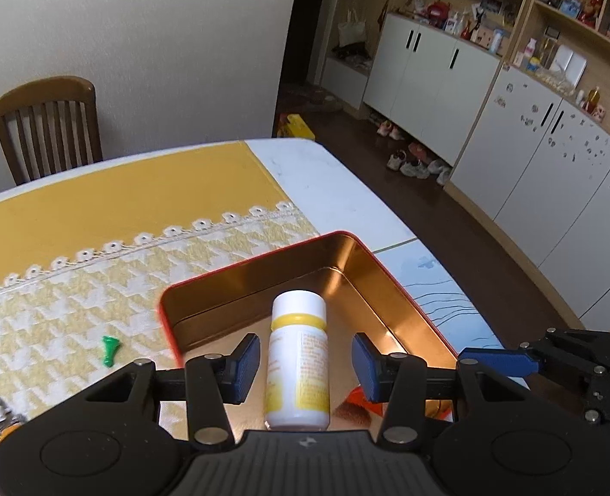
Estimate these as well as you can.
How far does pixel (548, 201) lie from the point of view of this shot? Measure in centimeters.
137 centimeters
What is the distance between the camera and pixel (323, 174)? Measure in centimeters.
48 centimeters
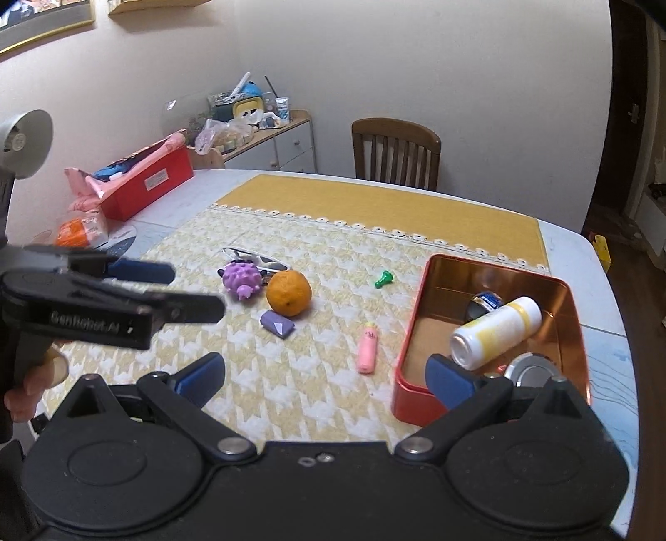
How far does pixel (583, 353) lie from the point of view of this shot? Measure in centimeters.
22 centimeters
What is the distance between the camera and pixel (274, 220)? Measure in centimeters.
57 centimeters
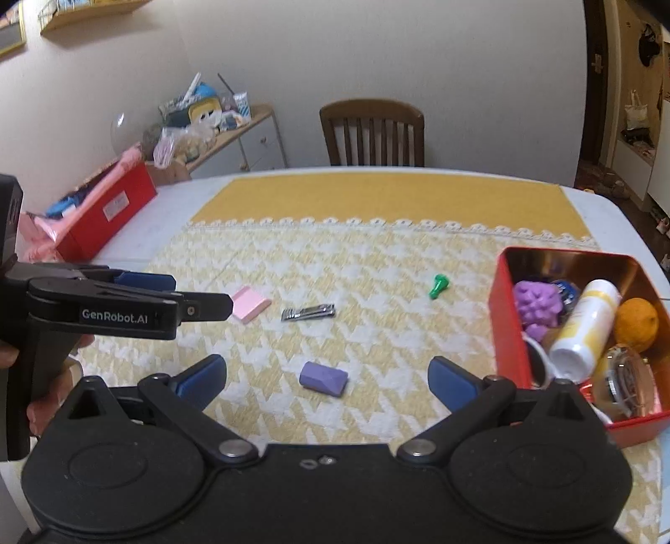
How far does pixel (357, 111) lie from the point of view of this shot? Measure in centimeters.
102 centimeters
What is the distance between the camera and pixel (225, 191)? Measure in centimeters.
62 centimeters
